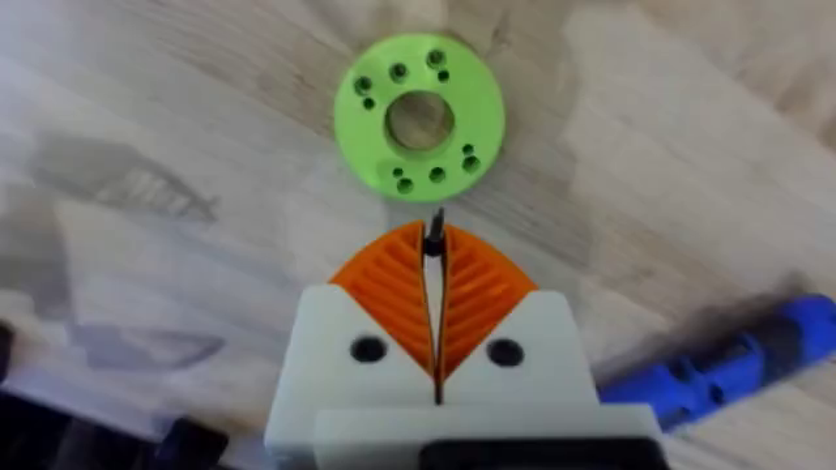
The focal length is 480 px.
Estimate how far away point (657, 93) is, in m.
0.27
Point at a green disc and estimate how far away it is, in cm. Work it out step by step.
Location: (413, 63)
Edges: (335, 117), (504, 117)
Apparent size = 504 - 335 = 169 px
Real size ≈ 9.1 cm
Distance from the camera = focal length · real size / apparent size = 480 · 9.1 / 169 = 25.8 cm
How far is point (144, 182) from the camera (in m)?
0.30
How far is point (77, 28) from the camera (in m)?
0.25
